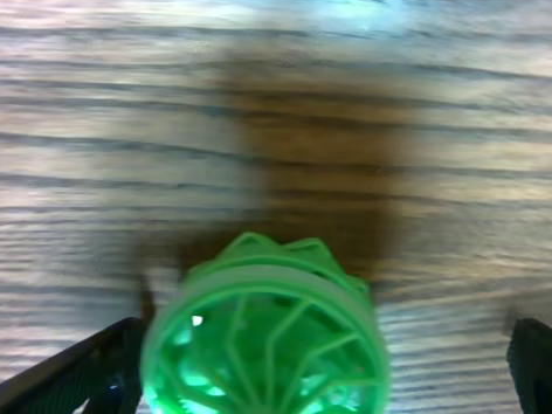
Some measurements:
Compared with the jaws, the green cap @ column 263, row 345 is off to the left.
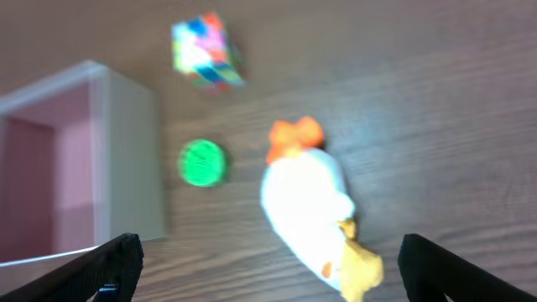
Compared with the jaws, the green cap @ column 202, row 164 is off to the left.
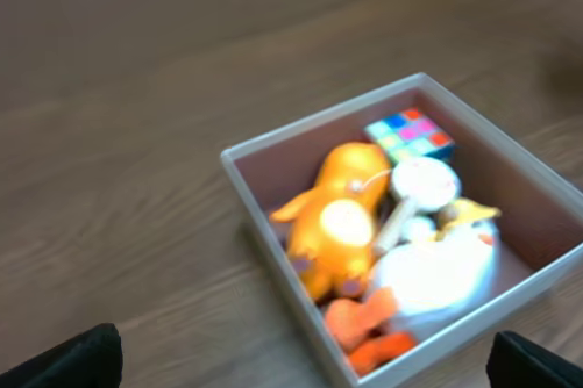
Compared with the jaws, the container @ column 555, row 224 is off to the right.
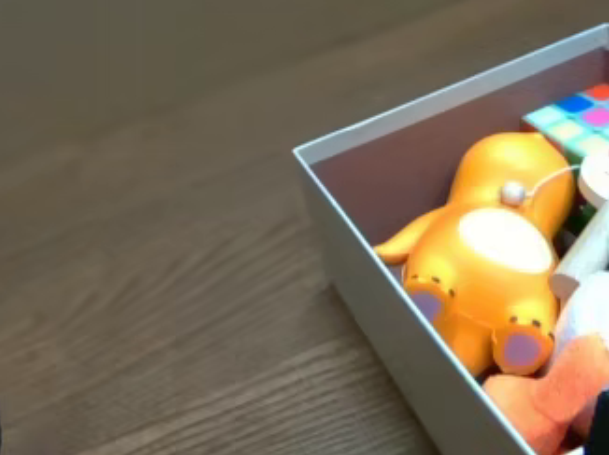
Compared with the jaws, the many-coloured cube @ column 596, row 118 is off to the right.
